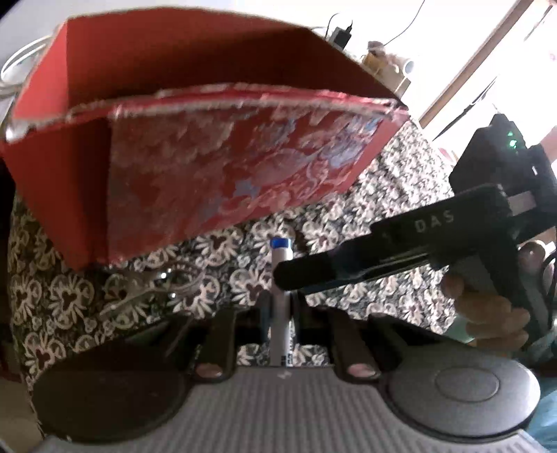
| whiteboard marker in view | yes |
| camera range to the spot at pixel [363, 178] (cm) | 34.1 |
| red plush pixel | no red plush in view |
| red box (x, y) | [216, 174] |
